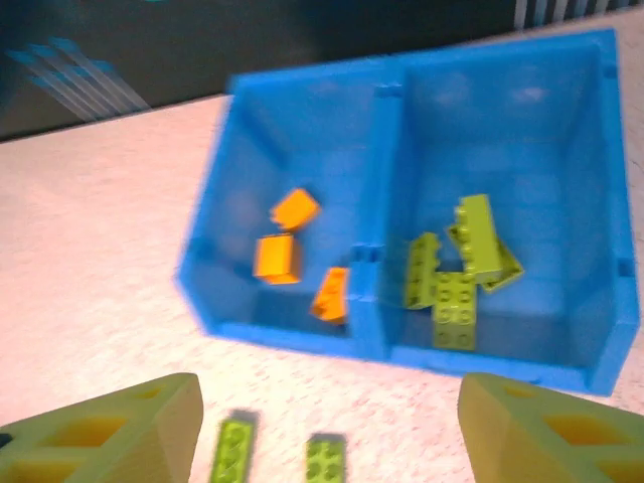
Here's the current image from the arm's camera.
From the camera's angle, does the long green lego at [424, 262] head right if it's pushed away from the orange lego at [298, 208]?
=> yes
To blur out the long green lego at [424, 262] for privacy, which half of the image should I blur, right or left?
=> right
